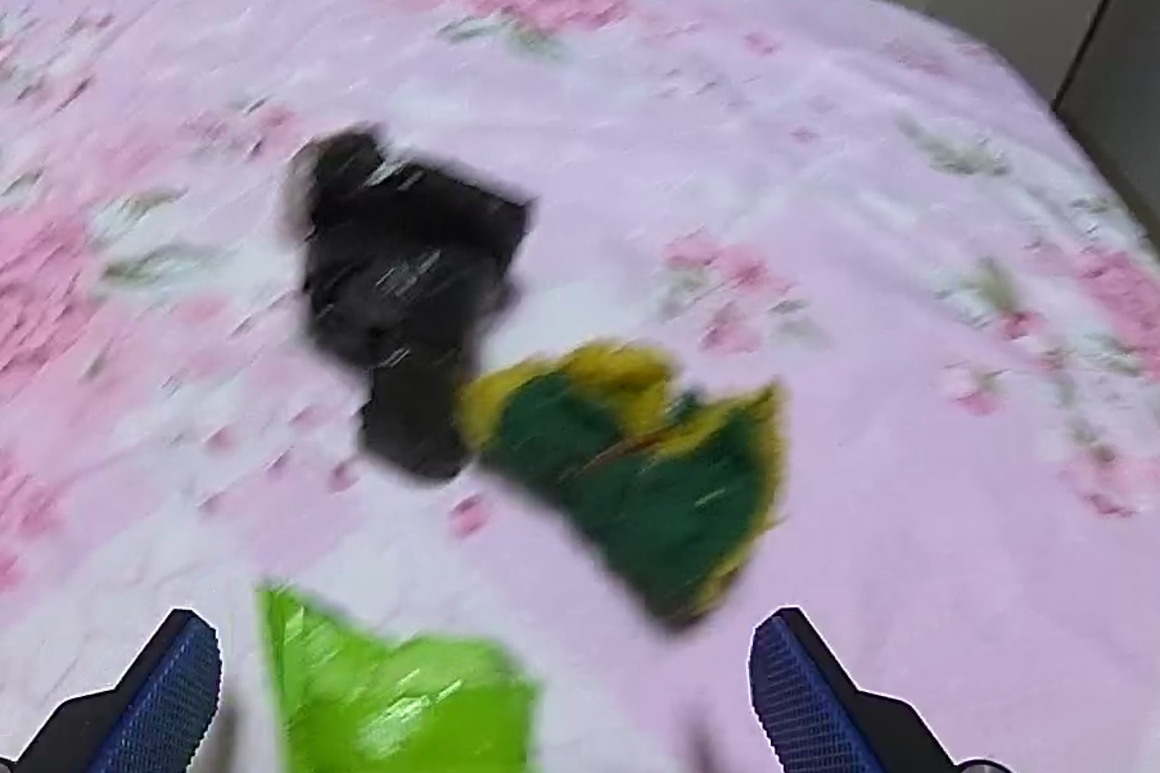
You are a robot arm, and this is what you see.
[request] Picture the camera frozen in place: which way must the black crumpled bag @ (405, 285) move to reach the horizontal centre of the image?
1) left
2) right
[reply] 2
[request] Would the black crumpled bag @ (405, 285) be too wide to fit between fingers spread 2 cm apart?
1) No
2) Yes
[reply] 2
